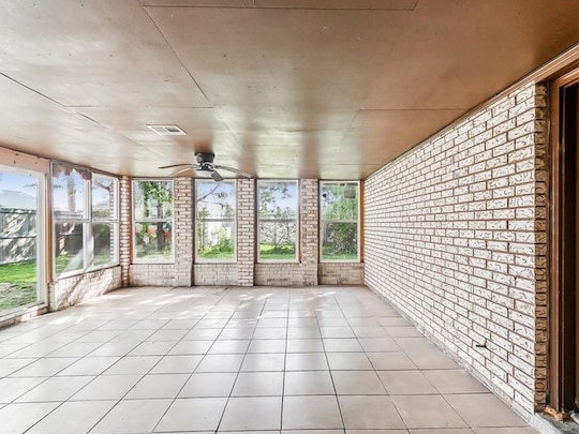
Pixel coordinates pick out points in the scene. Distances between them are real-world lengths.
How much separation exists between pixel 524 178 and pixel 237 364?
2994mm

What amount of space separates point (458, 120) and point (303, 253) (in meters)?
4.86

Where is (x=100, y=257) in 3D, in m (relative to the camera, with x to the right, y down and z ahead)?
(-3.87, 0.84, 6.98)

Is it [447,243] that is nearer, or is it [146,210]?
[447,243]

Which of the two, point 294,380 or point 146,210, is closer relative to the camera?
point 294,380

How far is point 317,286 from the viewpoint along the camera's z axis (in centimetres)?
741

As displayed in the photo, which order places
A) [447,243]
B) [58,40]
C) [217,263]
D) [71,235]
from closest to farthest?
[58,40] → [447,243] → [71,235] → [217,263]

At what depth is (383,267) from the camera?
6.10 metres

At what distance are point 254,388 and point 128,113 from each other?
2718 millimetres

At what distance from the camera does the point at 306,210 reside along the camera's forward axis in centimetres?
763

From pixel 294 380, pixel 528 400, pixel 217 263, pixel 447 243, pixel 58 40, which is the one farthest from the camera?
pixel 217 263

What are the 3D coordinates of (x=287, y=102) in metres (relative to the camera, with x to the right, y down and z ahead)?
(-0.01, -0.95, 2.79)

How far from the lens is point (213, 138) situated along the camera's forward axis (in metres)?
4.00

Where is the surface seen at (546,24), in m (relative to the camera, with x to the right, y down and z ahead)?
(1.33, -1.00, 1.70)

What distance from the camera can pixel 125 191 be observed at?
7.59m

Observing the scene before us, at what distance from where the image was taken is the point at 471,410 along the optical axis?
2487mm

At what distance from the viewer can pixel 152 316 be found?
5161mm

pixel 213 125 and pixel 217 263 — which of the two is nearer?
pixel 213 125

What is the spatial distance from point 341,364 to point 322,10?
9.87 feet

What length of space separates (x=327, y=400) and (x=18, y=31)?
3.12 metres

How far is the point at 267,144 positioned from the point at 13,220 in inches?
154

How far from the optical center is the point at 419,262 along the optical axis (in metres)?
4.33

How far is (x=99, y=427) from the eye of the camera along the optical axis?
2.41m
